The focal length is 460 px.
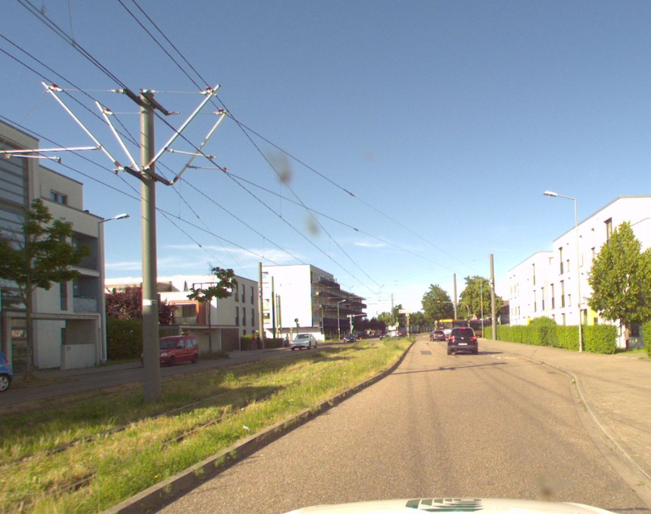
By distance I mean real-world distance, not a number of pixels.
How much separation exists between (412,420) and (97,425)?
5.44 m

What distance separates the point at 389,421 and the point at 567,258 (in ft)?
111

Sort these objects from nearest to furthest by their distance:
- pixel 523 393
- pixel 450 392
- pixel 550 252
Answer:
pixel 523 393 < pixel 450 392 < pixel 550 252

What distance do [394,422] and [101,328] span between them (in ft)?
108

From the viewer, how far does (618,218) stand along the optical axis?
83.5ft

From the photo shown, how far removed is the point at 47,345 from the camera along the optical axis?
31329 mm

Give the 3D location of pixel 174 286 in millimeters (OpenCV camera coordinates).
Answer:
(-16915, 3798, 61010)

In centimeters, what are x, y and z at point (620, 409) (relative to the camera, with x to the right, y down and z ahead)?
(481, 242, 646)

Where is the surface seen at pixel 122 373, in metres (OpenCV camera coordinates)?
(-9.22, 5.62, 24.37)

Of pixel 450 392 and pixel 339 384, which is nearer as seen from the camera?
pixel 450 392

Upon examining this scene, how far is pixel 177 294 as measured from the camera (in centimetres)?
5603

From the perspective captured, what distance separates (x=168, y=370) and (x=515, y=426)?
72.1 ft

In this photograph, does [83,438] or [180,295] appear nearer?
[83,438]

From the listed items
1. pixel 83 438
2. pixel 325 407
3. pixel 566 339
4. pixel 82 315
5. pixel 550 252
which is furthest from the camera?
pixel 550 252

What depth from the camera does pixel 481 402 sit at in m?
8.74

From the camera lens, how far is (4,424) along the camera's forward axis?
986 centimetres

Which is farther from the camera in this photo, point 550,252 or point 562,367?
point 550,252

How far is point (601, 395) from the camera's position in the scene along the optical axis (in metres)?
7.94

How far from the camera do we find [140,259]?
39.4 feet

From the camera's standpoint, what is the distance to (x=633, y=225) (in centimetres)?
2350

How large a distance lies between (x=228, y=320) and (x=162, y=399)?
47.1 meters

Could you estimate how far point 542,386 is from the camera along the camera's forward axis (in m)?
10.6

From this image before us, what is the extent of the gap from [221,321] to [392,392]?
47.0m
